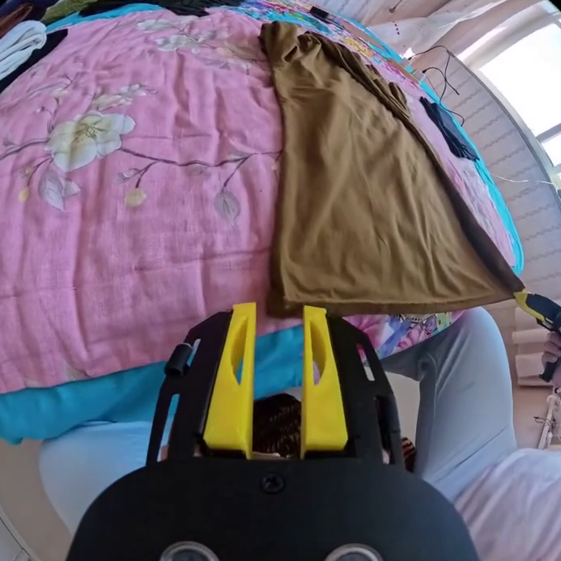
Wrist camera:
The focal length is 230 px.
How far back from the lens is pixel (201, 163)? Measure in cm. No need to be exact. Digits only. 18
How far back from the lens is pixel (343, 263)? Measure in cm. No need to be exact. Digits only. 21
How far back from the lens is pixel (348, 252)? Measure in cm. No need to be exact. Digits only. 22
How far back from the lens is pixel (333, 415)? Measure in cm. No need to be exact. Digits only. 6
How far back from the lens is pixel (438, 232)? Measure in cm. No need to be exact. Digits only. 31
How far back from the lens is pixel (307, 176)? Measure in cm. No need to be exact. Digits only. 22
